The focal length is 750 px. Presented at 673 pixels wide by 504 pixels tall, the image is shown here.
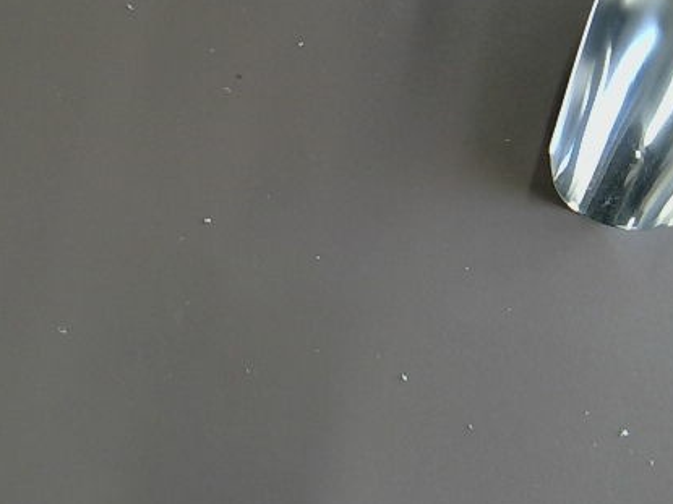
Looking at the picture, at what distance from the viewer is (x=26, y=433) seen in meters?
0.350

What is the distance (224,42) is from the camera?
35.9cm

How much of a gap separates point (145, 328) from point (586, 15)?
0.256m

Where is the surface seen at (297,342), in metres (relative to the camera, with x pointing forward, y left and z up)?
(0.349, 0.018, -0.042)

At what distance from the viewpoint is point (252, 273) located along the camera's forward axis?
1.154 feet

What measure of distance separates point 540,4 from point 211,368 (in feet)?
0.763

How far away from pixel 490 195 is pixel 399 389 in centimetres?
10.0

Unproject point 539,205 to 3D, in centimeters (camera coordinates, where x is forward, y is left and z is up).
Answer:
(35.0, -9.5, 2.2)

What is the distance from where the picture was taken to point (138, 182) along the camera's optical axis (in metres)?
0.356

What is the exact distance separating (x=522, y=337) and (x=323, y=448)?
0.105 meters

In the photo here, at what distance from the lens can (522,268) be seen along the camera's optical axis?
13.72 inches

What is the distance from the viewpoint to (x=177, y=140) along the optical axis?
35.7 cm

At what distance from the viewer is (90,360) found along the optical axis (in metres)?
0.351

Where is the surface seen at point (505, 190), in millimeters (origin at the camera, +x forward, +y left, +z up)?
(351, -79, 29)

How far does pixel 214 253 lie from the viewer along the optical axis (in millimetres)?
353

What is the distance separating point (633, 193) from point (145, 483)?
0.258 m

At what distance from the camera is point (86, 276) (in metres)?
0.354

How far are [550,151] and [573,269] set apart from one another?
56 millimetres
